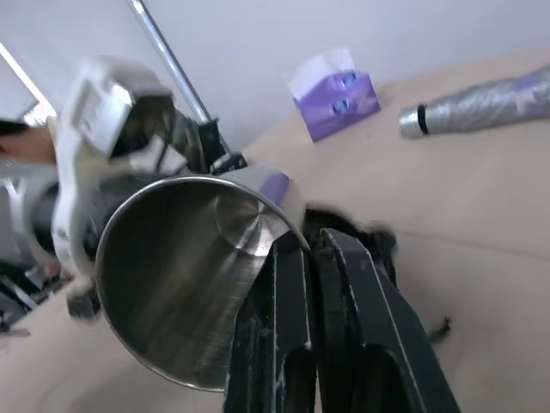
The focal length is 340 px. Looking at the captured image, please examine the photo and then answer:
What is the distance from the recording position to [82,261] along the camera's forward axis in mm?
186

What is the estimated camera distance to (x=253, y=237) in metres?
0.15

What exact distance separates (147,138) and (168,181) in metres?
0.12

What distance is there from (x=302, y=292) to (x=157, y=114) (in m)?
0.14

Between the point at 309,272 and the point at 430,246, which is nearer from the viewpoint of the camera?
the point at 309,272

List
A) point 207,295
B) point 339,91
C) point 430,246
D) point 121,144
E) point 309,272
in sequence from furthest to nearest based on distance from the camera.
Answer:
point 339,91, point 430,246, point 121,144, point 207,295, point 309,272

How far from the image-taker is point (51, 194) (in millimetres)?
195

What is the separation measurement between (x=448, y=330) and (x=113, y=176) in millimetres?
205

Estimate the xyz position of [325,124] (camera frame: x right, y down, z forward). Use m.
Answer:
(0.083, -0.125, 0.517)

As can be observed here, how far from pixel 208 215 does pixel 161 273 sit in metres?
0.03

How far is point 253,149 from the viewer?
0.71 metres

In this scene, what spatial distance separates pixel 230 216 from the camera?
14.3 centimetres

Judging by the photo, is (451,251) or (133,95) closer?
(133,95)

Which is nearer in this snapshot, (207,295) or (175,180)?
(175,180)

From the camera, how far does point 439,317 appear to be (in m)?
0.20

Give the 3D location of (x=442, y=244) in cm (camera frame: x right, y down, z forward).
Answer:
(12.1, 2.7, 23.9)

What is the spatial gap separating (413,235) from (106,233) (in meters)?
0.23

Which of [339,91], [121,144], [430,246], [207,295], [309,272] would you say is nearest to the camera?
[309,272]

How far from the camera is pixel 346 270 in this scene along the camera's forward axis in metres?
0.07

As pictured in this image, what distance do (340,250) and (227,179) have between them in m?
0.03

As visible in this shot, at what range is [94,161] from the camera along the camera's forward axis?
0.581 ft

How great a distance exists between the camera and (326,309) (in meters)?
0.06

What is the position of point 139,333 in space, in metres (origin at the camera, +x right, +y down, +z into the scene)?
(-0.037, 0.036, 0.095)
